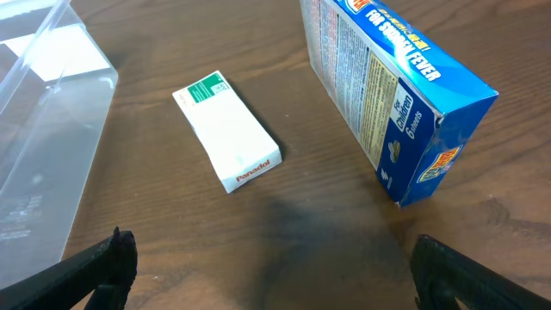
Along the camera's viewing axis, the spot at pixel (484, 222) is 18.0 centimetres out.
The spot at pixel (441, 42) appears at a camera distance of 27.7 centimetres.
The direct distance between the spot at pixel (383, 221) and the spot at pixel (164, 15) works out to 41.0 centimetres.
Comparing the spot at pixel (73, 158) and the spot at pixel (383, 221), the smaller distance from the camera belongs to the spot at pixel (383, 221).
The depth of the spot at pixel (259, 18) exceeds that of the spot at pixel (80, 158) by 10.6 centimetres.
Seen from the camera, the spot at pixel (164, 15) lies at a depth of 41.1 centimetres.
